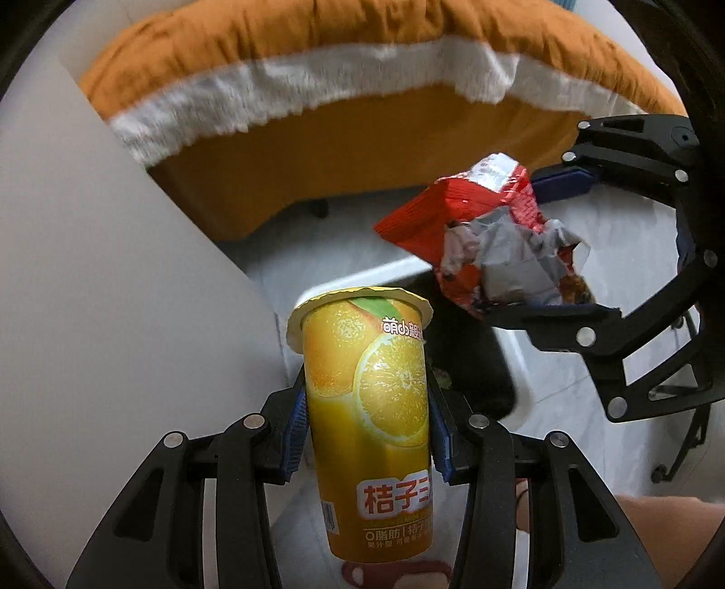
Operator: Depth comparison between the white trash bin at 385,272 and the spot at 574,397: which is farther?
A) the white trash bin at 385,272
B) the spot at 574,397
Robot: B)
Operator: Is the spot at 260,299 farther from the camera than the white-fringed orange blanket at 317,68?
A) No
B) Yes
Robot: B)
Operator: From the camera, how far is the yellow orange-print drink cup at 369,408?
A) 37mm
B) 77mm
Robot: B)
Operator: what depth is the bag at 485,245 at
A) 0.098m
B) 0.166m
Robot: A)
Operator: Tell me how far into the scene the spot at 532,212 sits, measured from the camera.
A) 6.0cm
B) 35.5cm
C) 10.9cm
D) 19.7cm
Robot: C)
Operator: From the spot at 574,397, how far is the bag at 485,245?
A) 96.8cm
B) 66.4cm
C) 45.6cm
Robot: B)
